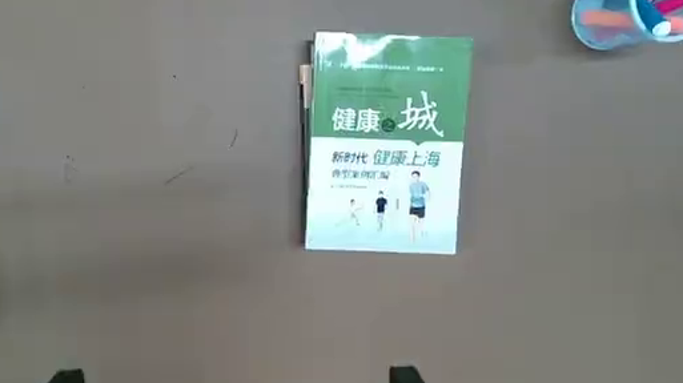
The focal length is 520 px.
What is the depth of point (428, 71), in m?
0.557
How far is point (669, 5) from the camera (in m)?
0.505
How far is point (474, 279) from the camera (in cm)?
63.6
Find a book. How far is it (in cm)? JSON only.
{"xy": [389, 108], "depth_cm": 56.3}
